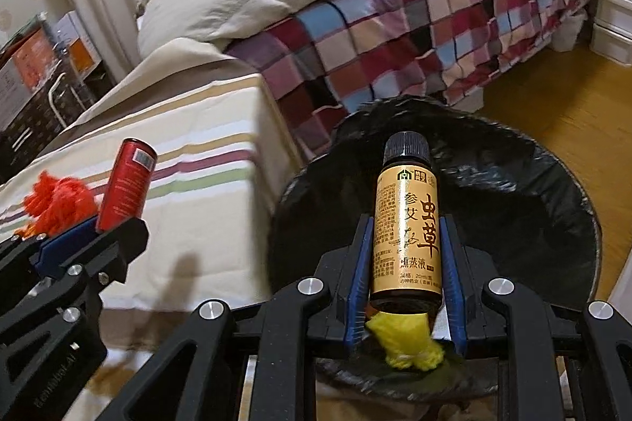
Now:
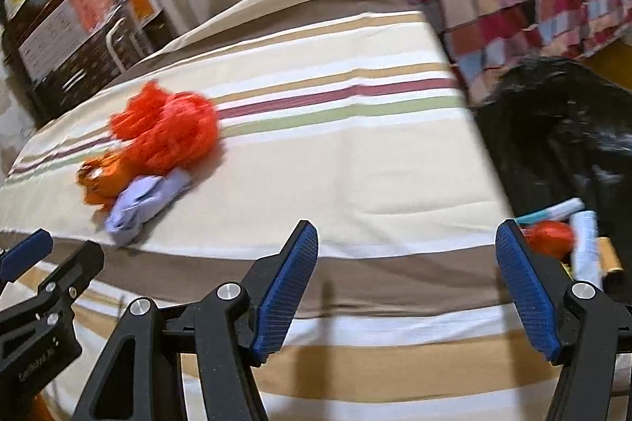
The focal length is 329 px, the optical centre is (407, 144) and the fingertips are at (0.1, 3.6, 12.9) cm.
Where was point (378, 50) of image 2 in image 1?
[209, 123]
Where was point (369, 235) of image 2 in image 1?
[158, 295]
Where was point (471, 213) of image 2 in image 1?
[222, 280]
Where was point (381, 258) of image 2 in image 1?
[165, 312]
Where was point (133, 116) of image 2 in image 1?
[36, 198]
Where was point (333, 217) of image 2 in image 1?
[143, 279]
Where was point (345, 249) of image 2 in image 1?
[146, 303]
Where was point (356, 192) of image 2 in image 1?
[158, 259]
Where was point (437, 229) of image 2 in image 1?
[199, 292]
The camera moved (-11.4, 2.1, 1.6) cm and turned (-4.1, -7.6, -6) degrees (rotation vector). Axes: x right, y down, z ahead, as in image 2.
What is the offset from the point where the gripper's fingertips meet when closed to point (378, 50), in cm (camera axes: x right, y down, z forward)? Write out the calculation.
Same point in image 1: (209, 123)
Lens distortion: too large to triangulate
Estimated depth ≈ 25.3 cm
Right of the camera ≈ -2.3 cm
Down from the camera ≈ -7.4 cm
From the fingertips = (right, down, depth) - fingertips = (-2.3, -7.4, 25.3) - (0.1, 3.6, 12.9) = (-2.4, -11.0, 12.4) cm
Between the fingers? no
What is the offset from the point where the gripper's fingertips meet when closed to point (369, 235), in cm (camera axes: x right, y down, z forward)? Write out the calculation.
Same point in image 1: (158, 295)
Lens distortion: too large to triangulate
Estimated depth ≈ 14.3 cm
Right of the camera ≈ -1.7 cm
Down from the camera ≈ 4.1 cm
From the fingertips = (right, down, depth) - fingertips = (-1.7, 4.1, 14.3) - (0.1, 3.6, 12.9) = (-1.8, 0.5, 1.4) cm
Between the fingers? maybe
